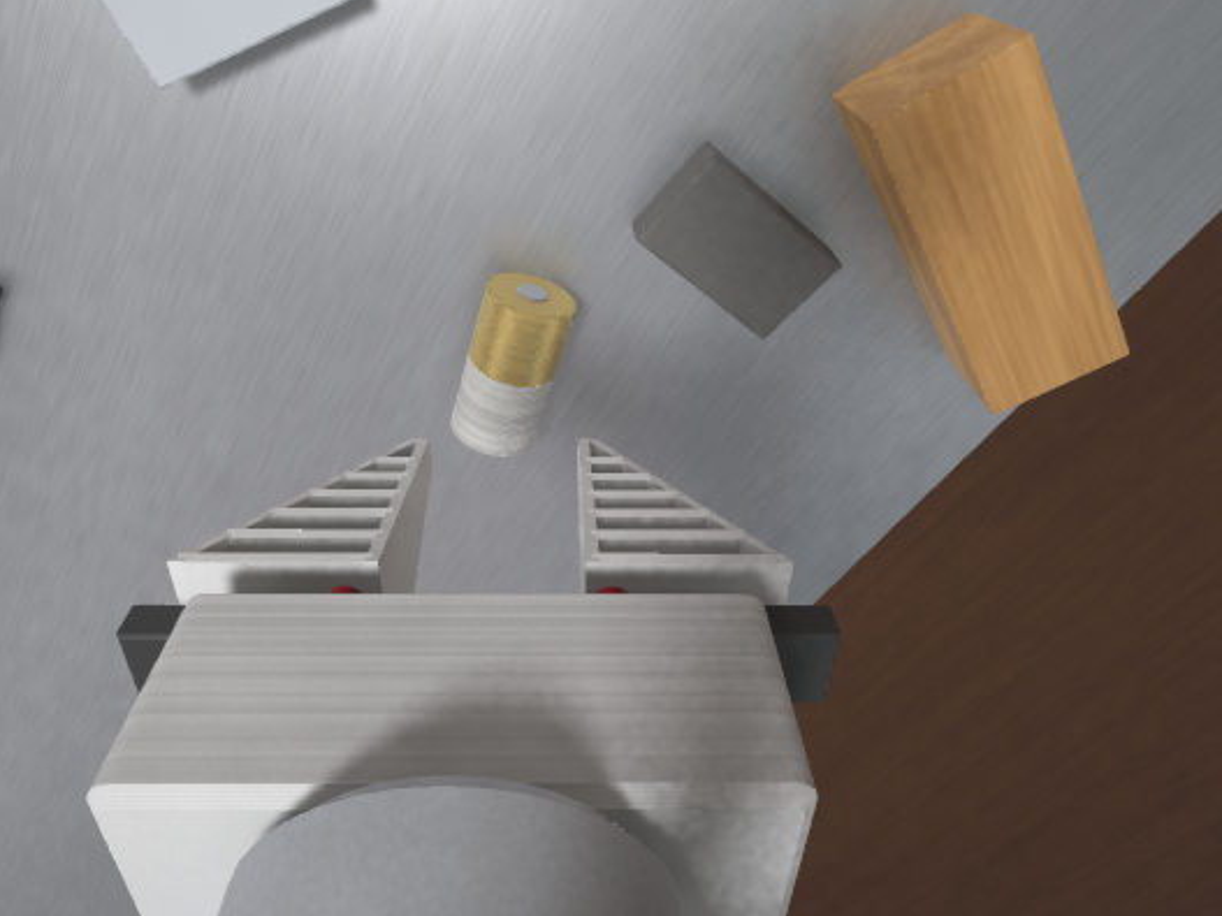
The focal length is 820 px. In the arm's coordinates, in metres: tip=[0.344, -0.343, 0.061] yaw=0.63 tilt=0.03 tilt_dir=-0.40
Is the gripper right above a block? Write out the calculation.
Block: at (733, 242)
Where the gripper would land: (524, 178)
Gap right in the image ≈ 0.072 m
Gap up in the image ≈ -0.015 m
Image right, in the arm's axes = (cos(yaw), sin(yaw)) = (cos(0.63), sin(0.63)) = (0.808, 0.589)
Image up, in the arm's axes = (-sin(yaw), cos(yaw)) = (-0.589, 0.808)
Move = gap right · image right + gap up · image up = 0.072 · (0.808, 0.589) + (-0.015) · (-0.589, 0.808) = (0.067, 0.030) m
New position = tip + move = (0.344, -0.343) + (0.067, 0.030) = (0.411, -0.313) m
Distance to move = √(0.067² + 0.030²) = 0.073 m
Lined up (within 0.02 m)? 0.073 ≥ 0.02, so no
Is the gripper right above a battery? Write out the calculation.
Battery: at (511, 362)
Where the gripper would land: (524, 178)
Gap right in the image ≈ -0.004 m
Gap up in the image ≈ -0.055 m
Image right, in the arm's axes = (cos(yaw), sin(yaw)) = (cos(0.63), sin(0.63)) = (0.808, 0.589)
Image up, in the arm's axes = (-sin(yaw), cos(yaw)) = (-0.589, 0.808)
Move = gap right · image right + gap up · image up = -0.004 · (0.808, 0.589) + (-0.055) · (-0.589, 0.808) = (0.029, -0.047) m
New position = tip + move = (0.344, -0.343) + (0.029, -0.047) = (0.373, -0.390) m
Distance to move = √(0.029² + (-0.047)²) = 0.055 m
Lined up (within 0.02 m)? 0.055 ≥ 0.02, so no
